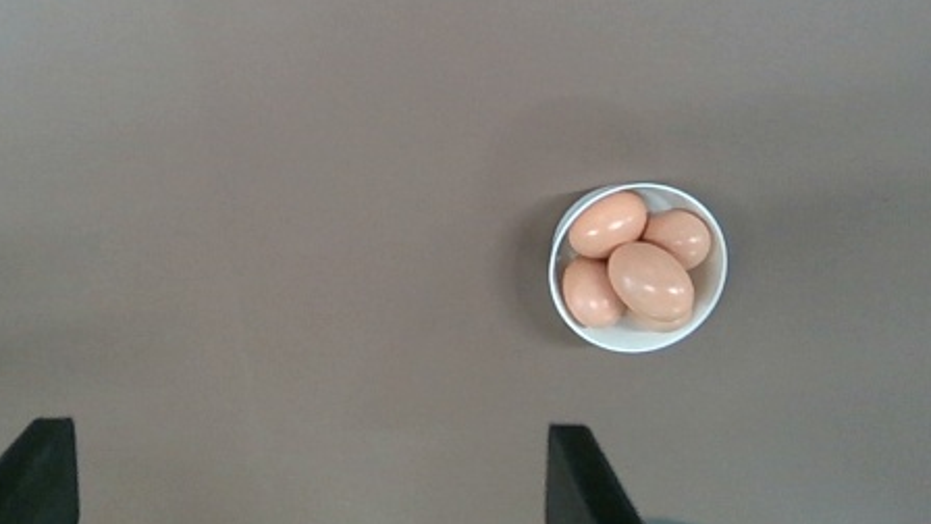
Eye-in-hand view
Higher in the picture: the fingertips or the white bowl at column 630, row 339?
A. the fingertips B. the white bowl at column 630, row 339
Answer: B
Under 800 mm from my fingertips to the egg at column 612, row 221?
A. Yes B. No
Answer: A
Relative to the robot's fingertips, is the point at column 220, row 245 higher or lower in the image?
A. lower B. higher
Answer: B
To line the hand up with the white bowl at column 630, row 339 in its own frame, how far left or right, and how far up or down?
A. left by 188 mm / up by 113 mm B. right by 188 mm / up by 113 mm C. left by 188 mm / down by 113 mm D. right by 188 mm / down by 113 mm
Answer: D
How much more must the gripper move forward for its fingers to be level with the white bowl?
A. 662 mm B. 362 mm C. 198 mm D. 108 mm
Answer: B
